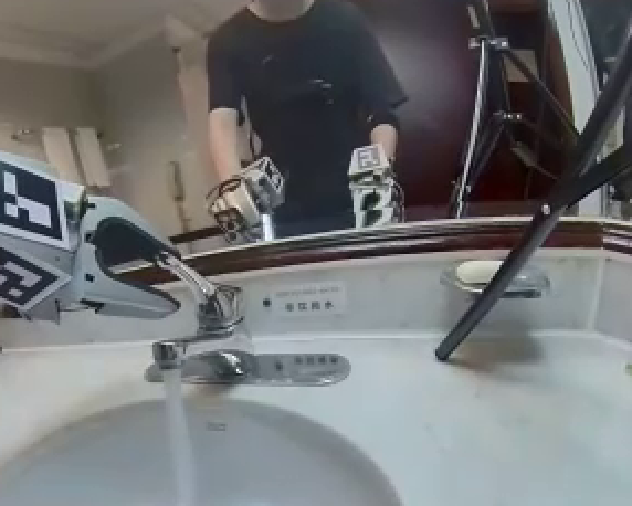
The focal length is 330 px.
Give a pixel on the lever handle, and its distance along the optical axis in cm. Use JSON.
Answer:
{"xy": [215, 312], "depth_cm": 33.8}

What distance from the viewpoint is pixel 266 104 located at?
1036mm

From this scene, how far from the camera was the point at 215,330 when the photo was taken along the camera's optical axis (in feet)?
1.105

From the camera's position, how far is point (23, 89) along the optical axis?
131.7 cm

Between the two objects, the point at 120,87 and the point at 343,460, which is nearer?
the point at 343,460

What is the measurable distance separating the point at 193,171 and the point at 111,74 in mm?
827

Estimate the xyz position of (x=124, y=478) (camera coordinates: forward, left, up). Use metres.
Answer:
(0.236, 0.179, -0.214)

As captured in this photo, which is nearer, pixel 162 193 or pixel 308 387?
pixel 308 387

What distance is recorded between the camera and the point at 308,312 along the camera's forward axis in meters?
0.444

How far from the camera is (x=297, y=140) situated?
104.1cm

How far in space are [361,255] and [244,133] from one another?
2.583ft

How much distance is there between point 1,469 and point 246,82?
113.1 cm

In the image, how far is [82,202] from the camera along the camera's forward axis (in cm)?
21.8

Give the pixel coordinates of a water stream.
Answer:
(182, 443)

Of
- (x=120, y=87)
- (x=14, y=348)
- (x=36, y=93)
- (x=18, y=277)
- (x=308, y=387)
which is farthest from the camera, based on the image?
(x=120, y=87)

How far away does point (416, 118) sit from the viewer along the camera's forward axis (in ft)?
5.018

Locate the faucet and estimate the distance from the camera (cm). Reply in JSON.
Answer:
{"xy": [250, 372], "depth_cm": 36.5}

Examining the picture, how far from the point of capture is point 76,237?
21.0 cm

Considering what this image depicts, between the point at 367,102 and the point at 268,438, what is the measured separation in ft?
3.194

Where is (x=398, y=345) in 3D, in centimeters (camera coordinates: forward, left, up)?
(40.1, -10.2, -10.6)
